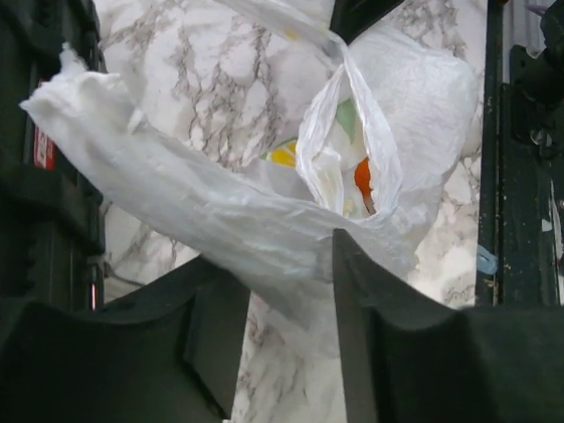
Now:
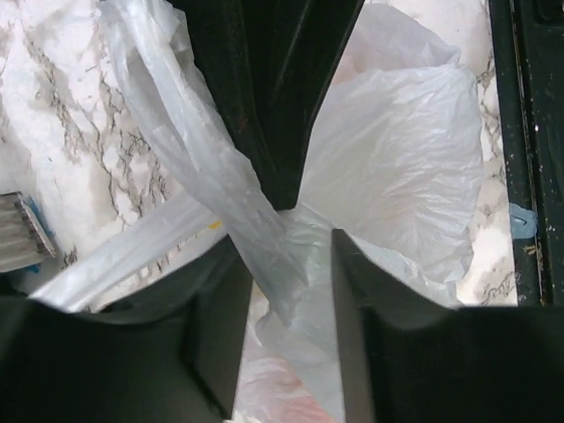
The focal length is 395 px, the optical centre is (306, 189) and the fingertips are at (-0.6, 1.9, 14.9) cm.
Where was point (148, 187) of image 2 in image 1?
[219, 131]
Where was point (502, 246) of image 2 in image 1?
[468, 264]
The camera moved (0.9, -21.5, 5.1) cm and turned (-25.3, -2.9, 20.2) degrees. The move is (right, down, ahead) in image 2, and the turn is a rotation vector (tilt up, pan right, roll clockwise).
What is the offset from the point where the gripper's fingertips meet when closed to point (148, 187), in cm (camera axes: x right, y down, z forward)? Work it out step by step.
In image 1: (219, 131)
Lens distortion: small
Without the rotation = (219, 131) rotated by (25.3, 2.9, -20.2) degrees = (177, -29)
Parallax in y = -29 − 187 = -216 px
Pixels from centre = -29 − 189 = -218 px
Depth = (focal length × move down − pixels from centre × move ahead) ÷ parallax = (395 × (-21.5) − (-218) × 5.1) ÷ (-216) = (-8492.5 − (-1111.8)) ÷ (-216) = -7380.7 ÷ (-216) = 34.2 cm
Right of the camera = (x − centre x) × depth ÷ focal length = (148 − 306) × 34.2 ÷ 395 = -13.7 cm
Down from the camera = (y − centre y) × depth ÷ focal length = (187 − 189) × 34.2 ÷ 395 = -0.2 cm
Offset = (right, down, depth) − fingertips = (-13.7, -0.2, 34.2) − (-0.6, 1.9, 14.9) = (-13.1, -2.1, 19.3) cm
Is that point where the fingertips would close? no
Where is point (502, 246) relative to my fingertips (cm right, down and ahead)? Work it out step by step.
In image 1: (468, 264)
Lens distortion: small
Without the rotation = (468, 264) rotated by (25.3, 2.9, -20.2) degrees = (485, 20)
Parallax in y = 20 − 246 = -226 px
Pixels from centre = 20 − 189 = -169 px
Depth = (focal length × move down − pixels from centre × move ahead) ÷ parallax = (395 × (-21.5) − (-169) × 5.1) ÷ (-226) = (-8492.5 − (-861.9)) ÷ (-226) = -7630.6 ÷ (-226) = 33.8 cm
Right of the camera = (x − centre x) × depth ÷ focal length = (502 − 306) × 33.8 ÷ 395 = 16.8 cm
Down from the camera = (y − centre y) × depth ÷ focal length = (246 − 189) × 33.8 ÷ 395 = 4.9 cm
Offset = (right, down, depth) − fingertips = (16.8, 4.9, 33.8) − (-0.6, 1.9, 14.9) = (17.4, 3.0, 18.9) cm
Is that point where the fingertips would close? no
